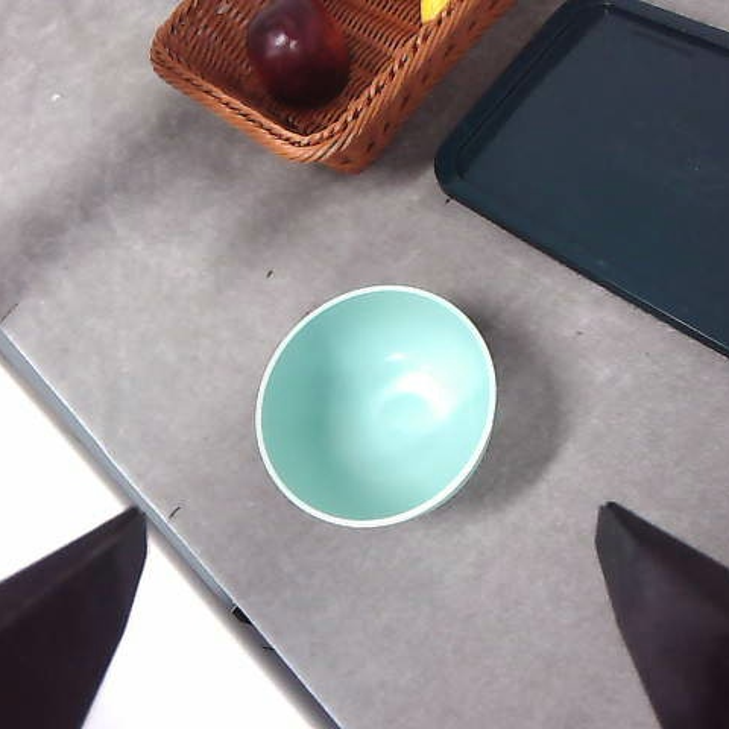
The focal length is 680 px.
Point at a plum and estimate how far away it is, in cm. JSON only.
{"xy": [298, 47], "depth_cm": 43.5}
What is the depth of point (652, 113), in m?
0.389
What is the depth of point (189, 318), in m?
0.452
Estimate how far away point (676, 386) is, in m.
0.335
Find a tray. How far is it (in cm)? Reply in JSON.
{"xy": [664, 181], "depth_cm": 37.2}
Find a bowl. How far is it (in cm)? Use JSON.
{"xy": [378, 404], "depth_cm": 37.7}
